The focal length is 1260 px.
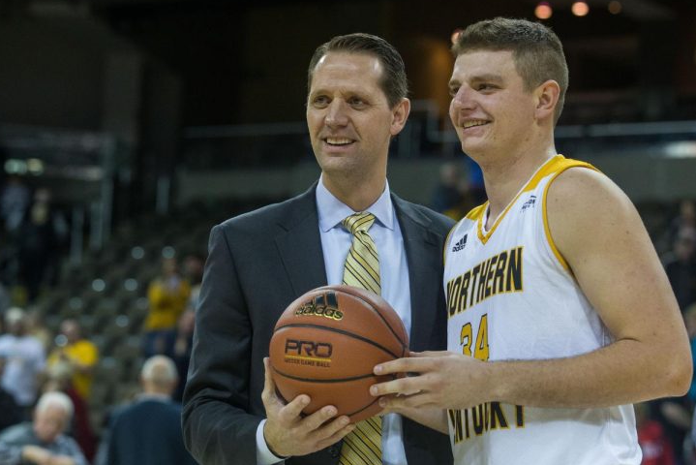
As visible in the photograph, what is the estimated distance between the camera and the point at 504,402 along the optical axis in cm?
302

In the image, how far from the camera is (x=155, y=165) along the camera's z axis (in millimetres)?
20650

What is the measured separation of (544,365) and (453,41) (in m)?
1.08

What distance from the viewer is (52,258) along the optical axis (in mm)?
17476

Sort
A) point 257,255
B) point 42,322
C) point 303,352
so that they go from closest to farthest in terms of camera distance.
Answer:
point 303,352 → point 257,255 → point 42,322

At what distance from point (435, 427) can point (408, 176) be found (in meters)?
14.1

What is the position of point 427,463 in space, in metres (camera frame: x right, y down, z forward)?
(0.22, 0.65, 3.55)

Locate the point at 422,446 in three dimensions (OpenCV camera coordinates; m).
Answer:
(0.21, 0.61, 3.57)

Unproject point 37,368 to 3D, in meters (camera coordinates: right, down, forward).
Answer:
(-3.21, 1.41, 13.04)

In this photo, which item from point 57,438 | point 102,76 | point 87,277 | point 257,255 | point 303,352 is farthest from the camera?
point 102,76

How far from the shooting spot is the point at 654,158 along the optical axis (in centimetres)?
1620

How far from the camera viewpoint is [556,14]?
2069cm

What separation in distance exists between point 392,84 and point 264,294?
75 cm

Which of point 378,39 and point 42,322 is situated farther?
point 42,322

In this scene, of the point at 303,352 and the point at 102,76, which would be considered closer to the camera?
the point at 303,352

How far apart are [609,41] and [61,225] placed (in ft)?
34.5

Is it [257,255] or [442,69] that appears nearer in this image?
[257,255]

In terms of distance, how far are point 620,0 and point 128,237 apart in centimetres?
804

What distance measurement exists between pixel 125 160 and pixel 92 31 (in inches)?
93.9

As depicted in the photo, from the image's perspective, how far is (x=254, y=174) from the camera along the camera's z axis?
19628mm

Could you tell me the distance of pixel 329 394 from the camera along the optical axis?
117 inches

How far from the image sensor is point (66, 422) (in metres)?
9.33

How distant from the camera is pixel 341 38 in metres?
3.71
